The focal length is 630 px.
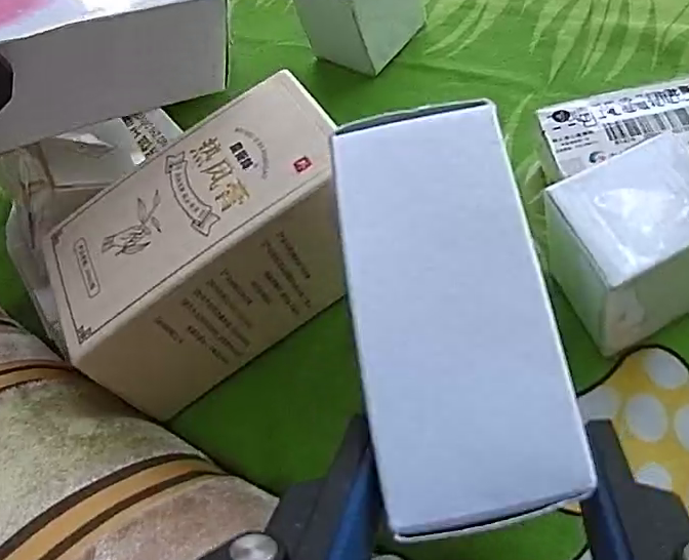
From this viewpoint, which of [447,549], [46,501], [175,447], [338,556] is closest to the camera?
[338,556]

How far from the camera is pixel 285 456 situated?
0.604ft

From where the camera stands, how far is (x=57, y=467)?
0.492 feet

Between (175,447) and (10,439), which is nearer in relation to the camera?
(10,439)

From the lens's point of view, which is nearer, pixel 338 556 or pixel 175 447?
pixel 338 556

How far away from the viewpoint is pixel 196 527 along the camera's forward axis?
141mm

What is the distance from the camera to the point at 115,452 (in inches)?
6.45

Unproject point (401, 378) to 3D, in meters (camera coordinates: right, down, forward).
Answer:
(0.010, 0.017, 0.109)

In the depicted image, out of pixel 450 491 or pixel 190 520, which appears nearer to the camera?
pixel 450 491

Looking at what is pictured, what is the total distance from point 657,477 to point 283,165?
13.1cm

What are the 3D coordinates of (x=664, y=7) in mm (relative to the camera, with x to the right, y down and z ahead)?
(132, -118, 226)

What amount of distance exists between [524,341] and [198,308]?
0.309ft

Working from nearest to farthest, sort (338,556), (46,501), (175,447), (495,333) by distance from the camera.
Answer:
(338,556), (495,333), (46,501), (175,447)

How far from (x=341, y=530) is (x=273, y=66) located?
0.745ft

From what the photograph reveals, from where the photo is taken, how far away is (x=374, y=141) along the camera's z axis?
126mm

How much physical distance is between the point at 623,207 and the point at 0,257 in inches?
10.18

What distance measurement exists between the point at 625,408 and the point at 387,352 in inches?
3.46

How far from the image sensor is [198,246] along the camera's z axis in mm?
163

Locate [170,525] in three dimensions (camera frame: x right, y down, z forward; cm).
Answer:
(-4.4, 5.8, 13.9)

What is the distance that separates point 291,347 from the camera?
19.9 cm

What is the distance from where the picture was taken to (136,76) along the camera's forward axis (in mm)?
174

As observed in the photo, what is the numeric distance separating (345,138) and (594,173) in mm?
65

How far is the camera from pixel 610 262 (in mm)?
134
